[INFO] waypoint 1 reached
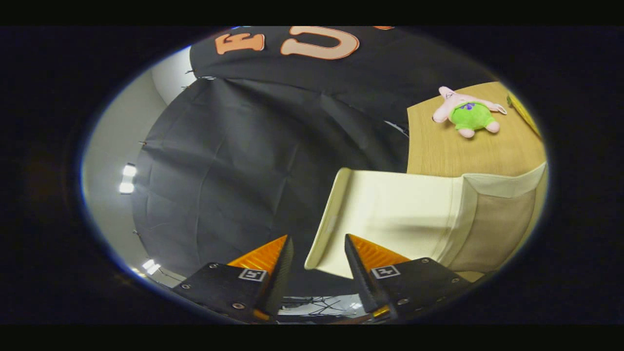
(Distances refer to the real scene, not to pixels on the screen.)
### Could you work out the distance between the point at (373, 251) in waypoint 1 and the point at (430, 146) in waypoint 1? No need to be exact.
45cm.

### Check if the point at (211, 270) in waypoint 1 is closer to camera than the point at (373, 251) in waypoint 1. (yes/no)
Yes.

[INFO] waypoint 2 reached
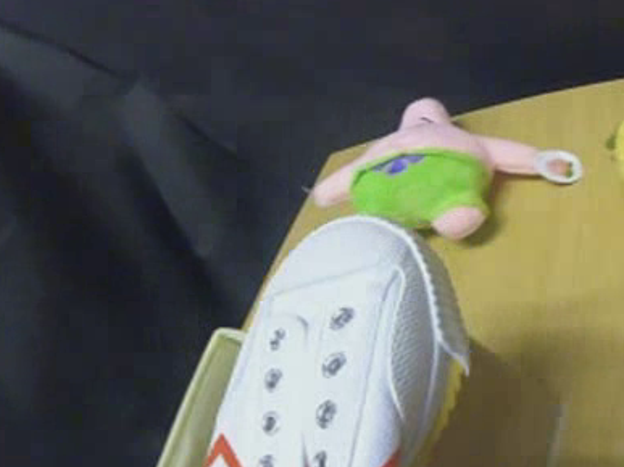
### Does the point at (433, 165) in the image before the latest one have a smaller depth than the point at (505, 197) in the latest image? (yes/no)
Yes.

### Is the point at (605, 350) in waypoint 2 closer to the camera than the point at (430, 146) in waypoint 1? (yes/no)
Yes.

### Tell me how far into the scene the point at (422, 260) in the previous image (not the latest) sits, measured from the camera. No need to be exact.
7cm.

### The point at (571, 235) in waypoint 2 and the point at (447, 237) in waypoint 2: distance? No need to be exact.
11cm.

